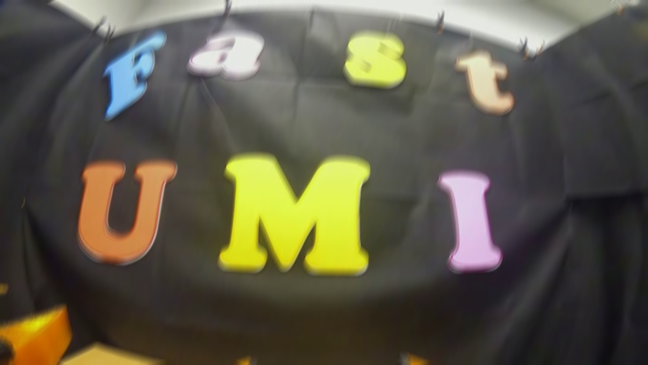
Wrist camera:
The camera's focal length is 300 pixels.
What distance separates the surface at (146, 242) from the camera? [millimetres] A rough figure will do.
647
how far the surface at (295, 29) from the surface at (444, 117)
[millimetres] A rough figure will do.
608
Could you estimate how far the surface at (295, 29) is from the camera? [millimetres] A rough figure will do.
902
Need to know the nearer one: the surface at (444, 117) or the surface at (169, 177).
surface at (169, 177)
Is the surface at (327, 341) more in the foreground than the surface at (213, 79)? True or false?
true
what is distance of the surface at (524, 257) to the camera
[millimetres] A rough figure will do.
719
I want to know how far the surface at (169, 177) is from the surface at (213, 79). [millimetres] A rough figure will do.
356
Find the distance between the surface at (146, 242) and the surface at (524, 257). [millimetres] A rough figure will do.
1089
